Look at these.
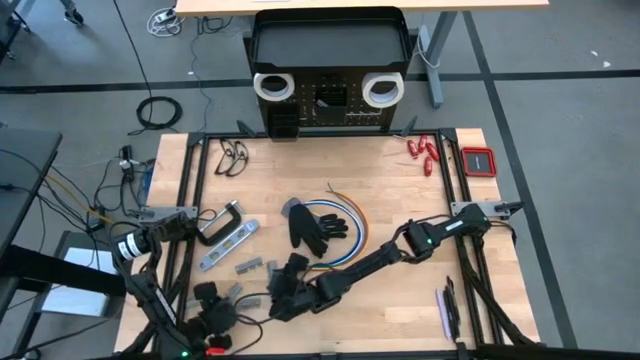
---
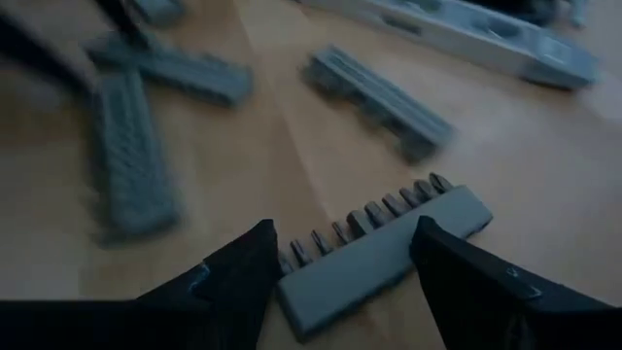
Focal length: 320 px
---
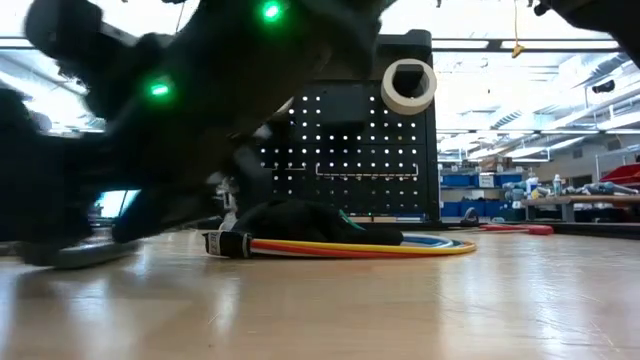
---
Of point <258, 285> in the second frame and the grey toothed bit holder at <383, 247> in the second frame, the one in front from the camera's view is point <258, 285> in the second frame.
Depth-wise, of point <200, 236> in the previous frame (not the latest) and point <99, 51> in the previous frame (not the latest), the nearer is point <200, 236> in the previous frame (not the latest).
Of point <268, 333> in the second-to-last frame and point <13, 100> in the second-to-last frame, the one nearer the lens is point <268, 333> in the second-to-last frame.
